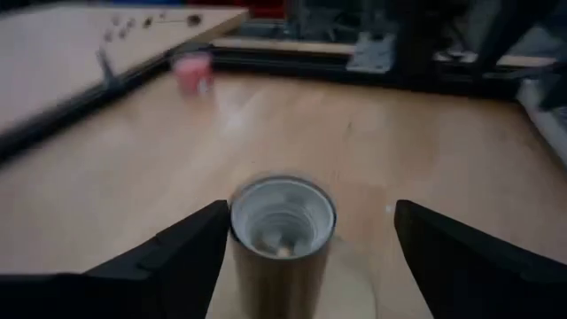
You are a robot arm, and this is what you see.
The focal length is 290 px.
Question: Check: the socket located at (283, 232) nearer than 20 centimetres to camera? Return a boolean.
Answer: True

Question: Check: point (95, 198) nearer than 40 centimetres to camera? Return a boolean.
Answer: True

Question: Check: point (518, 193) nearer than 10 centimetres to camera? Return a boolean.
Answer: False

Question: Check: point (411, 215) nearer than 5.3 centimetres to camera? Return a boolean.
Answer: False

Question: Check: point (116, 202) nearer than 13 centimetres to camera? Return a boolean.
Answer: False

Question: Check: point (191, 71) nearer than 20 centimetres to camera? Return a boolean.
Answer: False

